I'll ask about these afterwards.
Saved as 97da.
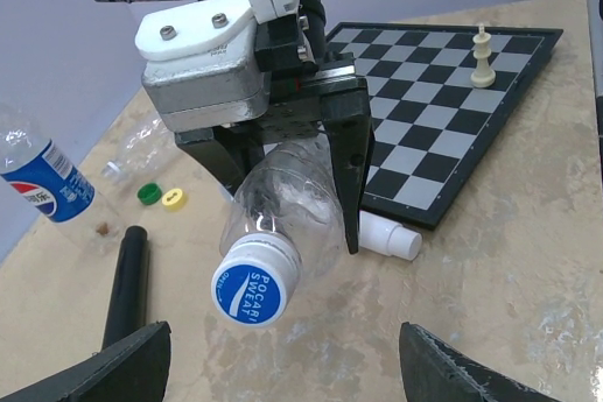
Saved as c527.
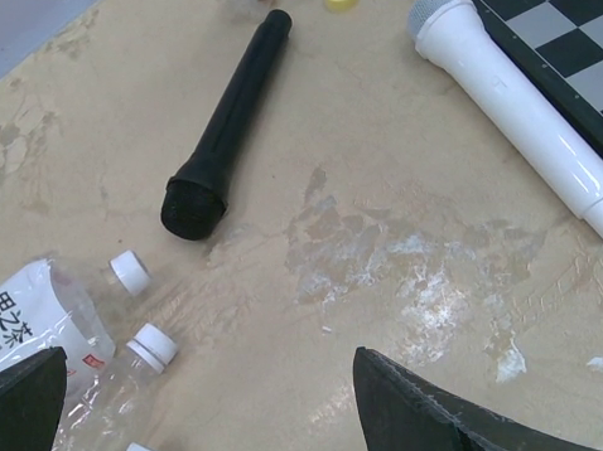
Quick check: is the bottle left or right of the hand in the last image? left
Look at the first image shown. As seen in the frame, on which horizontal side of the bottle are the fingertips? right
